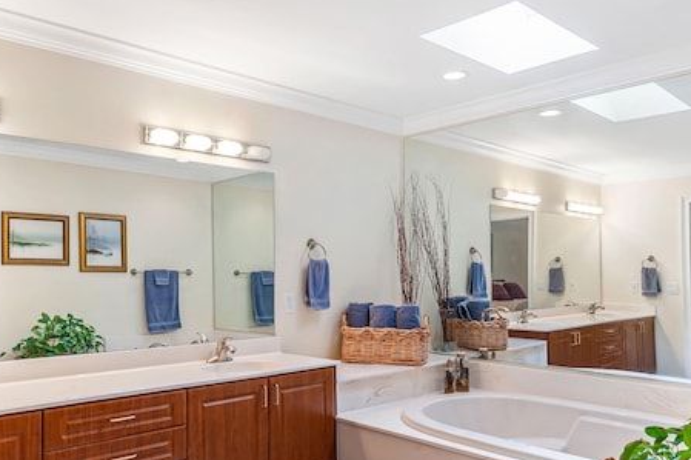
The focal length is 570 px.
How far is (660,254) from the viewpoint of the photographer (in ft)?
10.1

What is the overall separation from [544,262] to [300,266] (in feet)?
4.99

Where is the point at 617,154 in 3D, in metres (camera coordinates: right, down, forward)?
(1.53, -0.42, 3.30)

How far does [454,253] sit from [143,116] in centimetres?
223

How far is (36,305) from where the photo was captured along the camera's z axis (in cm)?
248

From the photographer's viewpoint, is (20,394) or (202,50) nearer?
(20,394)

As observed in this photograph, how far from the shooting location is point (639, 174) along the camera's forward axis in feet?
10.5

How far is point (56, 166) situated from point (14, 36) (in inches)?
22.7

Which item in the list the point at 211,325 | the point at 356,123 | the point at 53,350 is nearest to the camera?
the point at 53,350

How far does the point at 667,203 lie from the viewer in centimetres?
308

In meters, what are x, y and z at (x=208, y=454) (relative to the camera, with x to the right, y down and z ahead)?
(-0.62, 1.01, 2.48)

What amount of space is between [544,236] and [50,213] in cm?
280

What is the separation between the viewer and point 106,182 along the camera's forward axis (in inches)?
110

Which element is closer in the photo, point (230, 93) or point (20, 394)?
point (20, 394)

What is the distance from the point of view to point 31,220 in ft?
8.23

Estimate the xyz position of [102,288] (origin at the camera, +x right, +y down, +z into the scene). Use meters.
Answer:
(-1.19, 0.29, 2.71)

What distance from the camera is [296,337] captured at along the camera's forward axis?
3.52m

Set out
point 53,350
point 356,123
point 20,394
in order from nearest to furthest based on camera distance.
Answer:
point 20,394
point 53,350
point 356,123

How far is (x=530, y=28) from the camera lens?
9.67ft

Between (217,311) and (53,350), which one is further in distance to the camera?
(217,311)

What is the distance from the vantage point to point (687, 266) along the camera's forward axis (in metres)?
2.95

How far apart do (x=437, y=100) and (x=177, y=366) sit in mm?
2310

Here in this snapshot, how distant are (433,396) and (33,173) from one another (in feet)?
8.30
